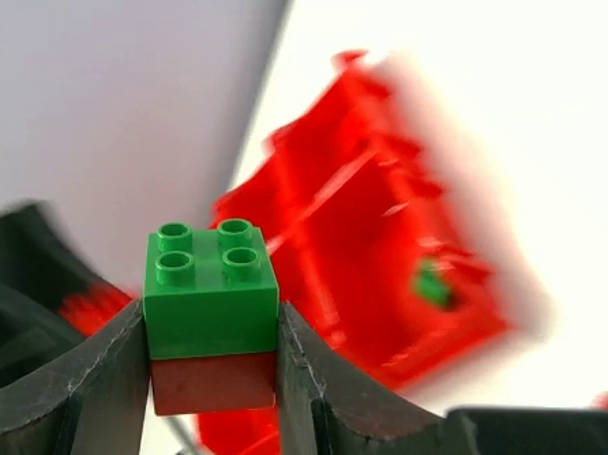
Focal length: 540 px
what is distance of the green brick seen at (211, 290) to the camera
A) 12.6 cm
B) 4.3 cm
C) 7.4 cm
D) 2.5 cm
A
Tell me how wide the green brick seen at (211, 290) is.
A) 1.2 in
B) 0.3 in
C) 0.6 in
A
